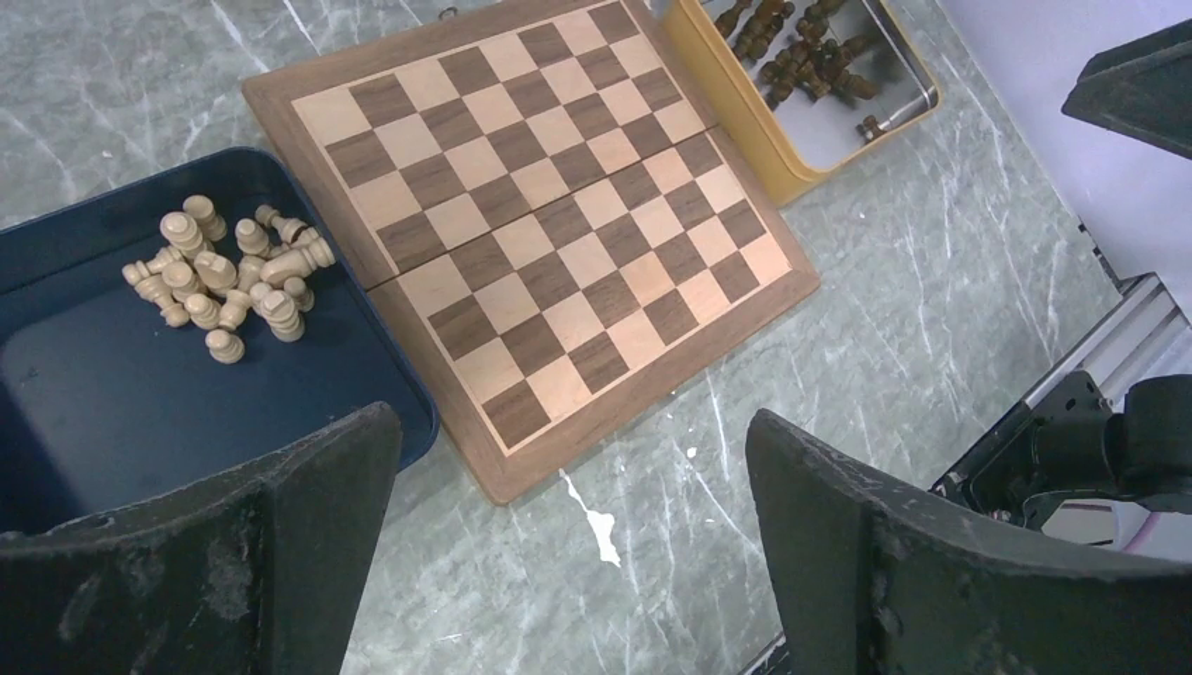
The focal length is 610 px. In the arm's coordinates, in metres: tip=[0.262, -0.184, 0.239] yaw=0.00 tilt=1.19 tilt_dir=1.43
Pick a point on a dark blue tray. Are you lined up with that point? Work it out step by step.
Dark blue tray: pixel (130, 415)
Going straight down, the gripper lands at: (453, 471)
Offset right in the image ≈ -0.168 m
Offset up in the image ≈ 0.022 m
Image right, in the arm's axes = (cos(yaw), sin(yaw)) = (cos(0.00), sin(0.00)) = (1.000, 0.000)
Image up, in the arm's axes = (-sin(yaw), cos(yaw)) = (0.000, 1.000)
Move = offset right · image right + offset up · image up = -0.168 · (1.000, 0.000) + 0.022 · (0.000, 1.000) = (-0.168, 0.022) m
Target = tip + move = (0.262, -0.184) + (-0.168, 0.022) = (0.094, -0.162) m
Distance to move = √((-0.168)² + 0.022²) = 0.169 m
Lined up (within 0.02 m)? 0.169 ≥ 0.02, so no
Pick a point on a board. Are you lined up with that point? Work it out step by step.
Board: pixel (572, 252)
Going straight down, the gripper lands at: (453, 471)
Offset right in the image ≈ 0.062 m
Offset up in the image ≈ 0.139 m
Image right, in the arm's axes = (cos(yaw), sin(yaw)) = (cos(0.00), sin(0.00)) = (1.000, 0.000)
Image up, in the arm's axes = (-sin(yaw), cos(yaw)) = (0.000, 1.000)
Move = offset right · image right + offset up · image up = 0.062 · (1.000, 0.000) + 0.139 · (0.000, 1.000) = (0.062, 0.139) m
Target = tip + move = (0.262, -0.184) + (0.062, 0.139) = (0.324, -0.045) m
Distance to move = √(0.062² + 0.139²) = 0.152 m
Lined up (within 0.02 m)? 0.152 ≥ 0.02, so no
